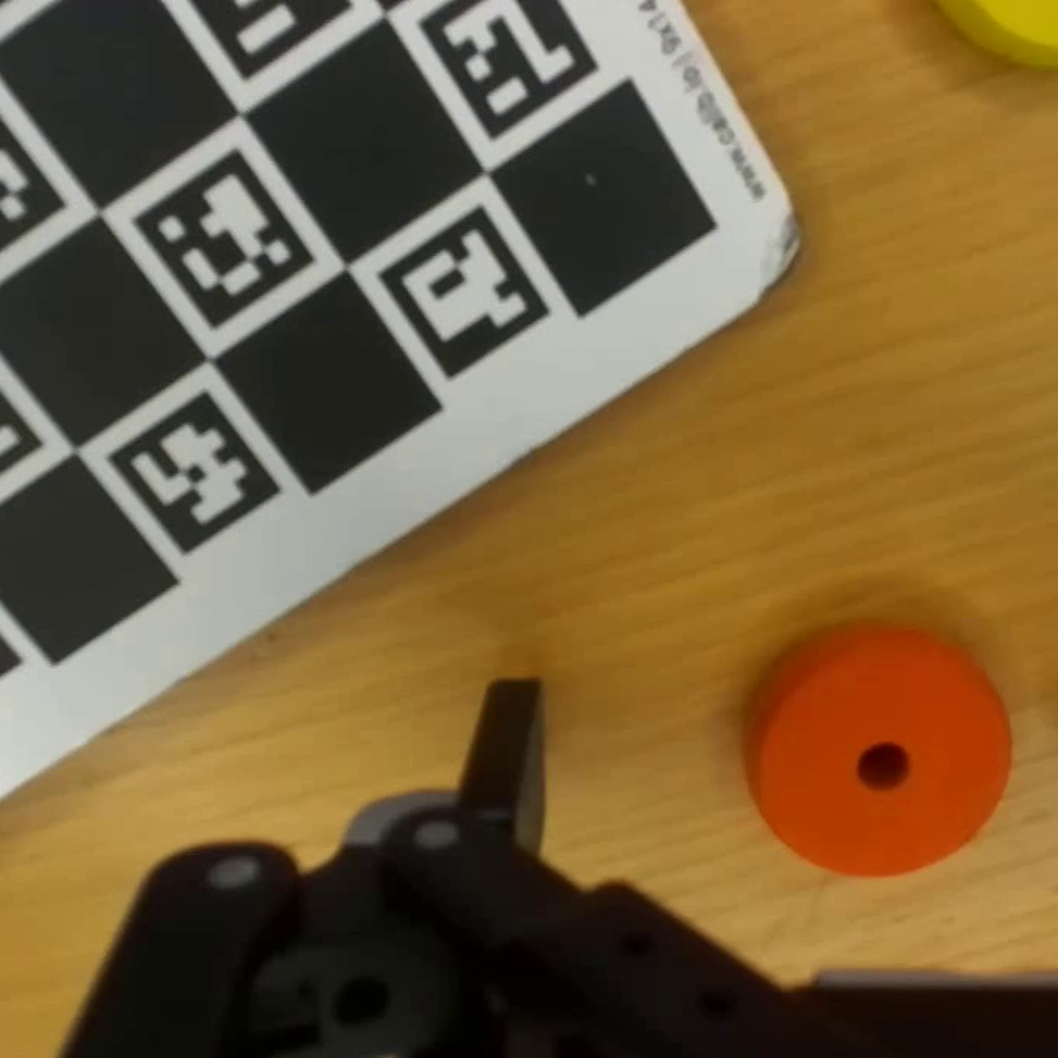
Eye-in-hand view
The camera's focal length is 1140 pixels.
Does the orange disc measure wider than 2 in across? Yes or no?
No.
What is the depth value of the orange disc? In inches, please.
~6.1 in.
